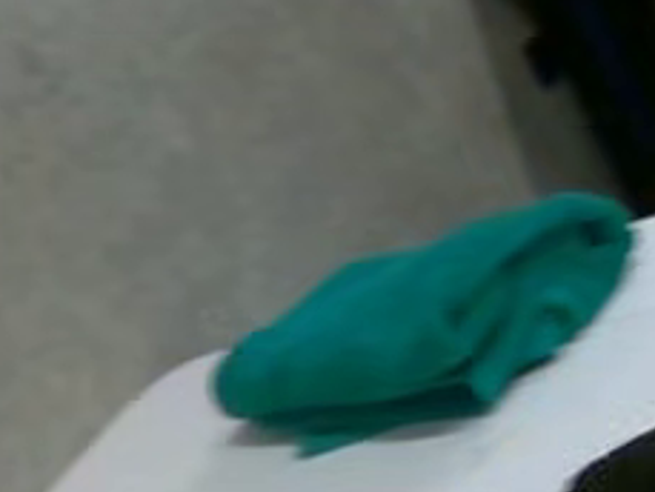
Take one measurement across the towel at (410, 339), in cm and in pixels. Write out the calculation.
True size ≈ 24.5 cm
Endpoints: (221, 402), (622, 269)
Size in pixels = √((622 - 221)² + (402 - 269)²) = 422 px
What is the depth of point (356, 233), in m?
1.254
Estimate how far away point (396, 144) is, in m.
1.379
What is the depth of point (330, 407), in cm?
62.6
